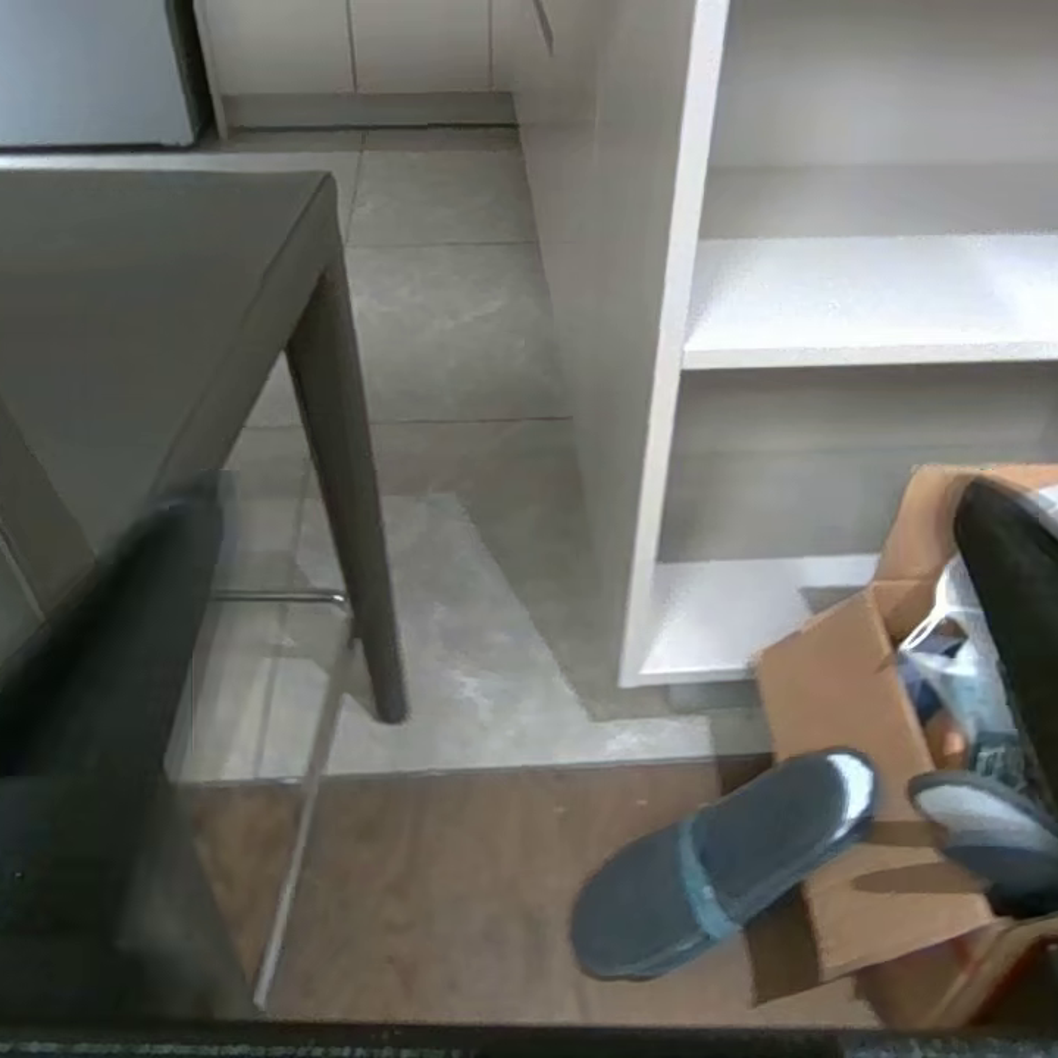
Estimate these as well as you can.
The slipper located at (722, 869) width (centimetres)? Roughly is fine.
9
